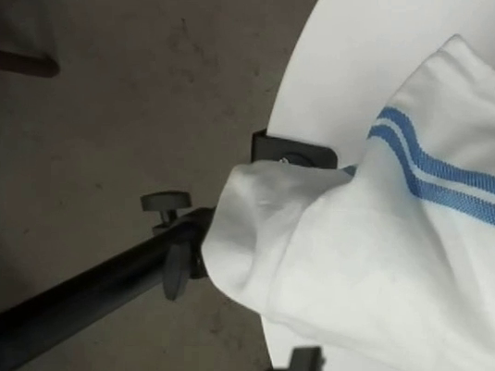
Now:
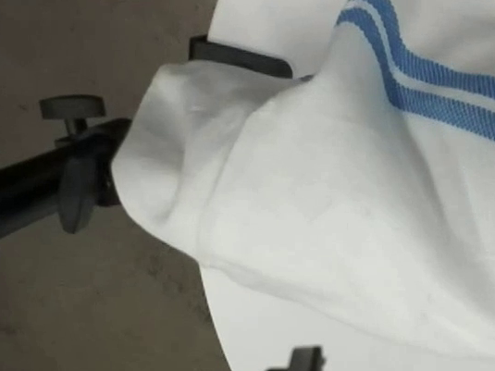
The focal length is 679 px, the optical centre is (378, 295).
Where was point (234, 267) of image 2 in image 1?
[296, 322]
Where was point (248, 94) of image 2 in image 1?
[303, 190]
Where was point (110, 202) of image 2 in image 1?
[200, 275]
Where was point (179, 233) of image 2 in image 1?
[253, 297]
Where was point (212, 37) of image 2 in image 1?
[270, 132]
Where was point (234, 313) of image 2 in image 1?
hidden
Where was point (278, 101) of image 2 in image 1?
[326, 198]
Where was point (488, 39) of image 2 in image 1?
[484, 142]
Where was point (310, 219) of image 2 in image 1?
[353, 284]
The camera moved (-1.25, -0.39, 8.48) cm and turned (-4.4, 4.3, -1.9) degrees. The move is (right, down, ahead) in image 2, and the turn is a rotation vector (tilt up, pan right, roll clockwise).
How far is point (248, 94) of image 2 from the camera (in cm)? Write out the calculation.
Same point in image 1: (303, 190)
Lens distortion: small
Without the rotation = (303, 190) rotated by (4.4, -4.3, 1.9) degrees = (254, 131)
Disparity in y = 131 − 94 = 37 px
Pixels from centre = 131 − 295 = -164 px
Depth = (focal length × move down − pixels from centre × move ahead) ÷ disparity = (679 × (-0.39) − (-164) × 8.48) ÷ 37 = (-264.81 − (-1390.72)) ÷ 37 = 1125.91 ÷ 37 = 30.4 cm
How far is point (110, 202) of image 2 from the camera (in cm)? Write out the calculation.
Same point in image 1: (200, 275)
Lens distortion: small
Without the rotation = (200, 275) rotated by (4.4, -4.3, 1.9) degrees = (145, 215)
Disparity in x = 145 − 110 = 35 px
Pixels from centre = 145 − 378 = -233 px
Depth = (focal length × move right − pixels from centre × move ahead) ÷ disparity = (679 × (-1.25) − (-233) × 8.48) ÷ 35 = (-848.75 − (-1975.84)) ÷ 35 = 1127.09 ÷ 35 = 32.2 cm
